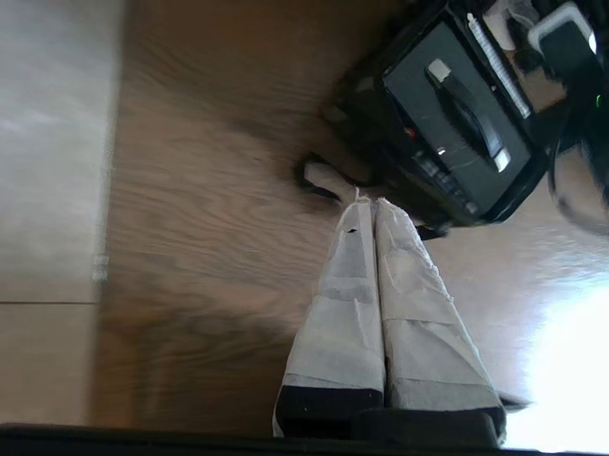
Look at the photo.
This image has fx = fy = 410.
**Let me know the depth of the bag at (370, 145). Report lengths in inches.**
24.3 in

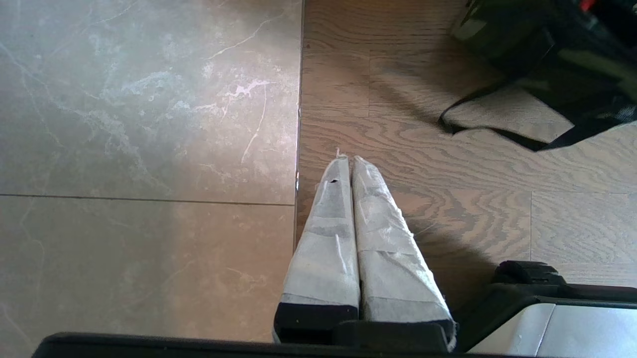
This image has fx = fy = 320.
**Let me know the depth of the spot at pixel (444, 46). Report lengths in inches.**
24.2 in

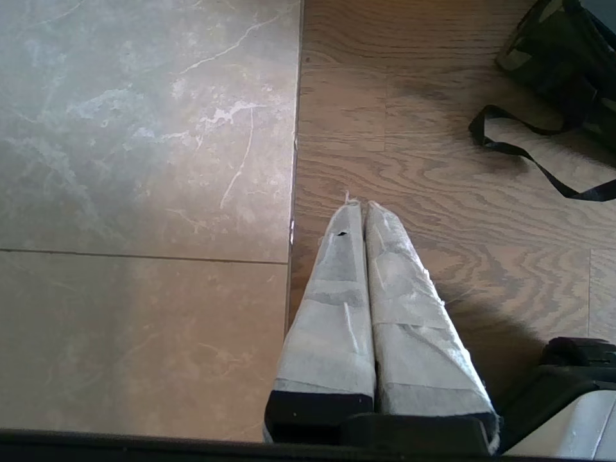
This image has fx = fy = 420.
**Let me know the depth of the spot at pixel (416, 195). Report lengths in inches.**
24.0 in

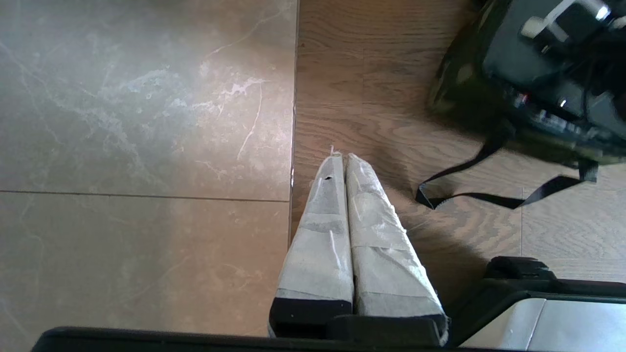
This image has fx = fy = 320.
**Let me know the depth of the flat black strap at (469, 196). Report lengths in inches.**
23.7 in

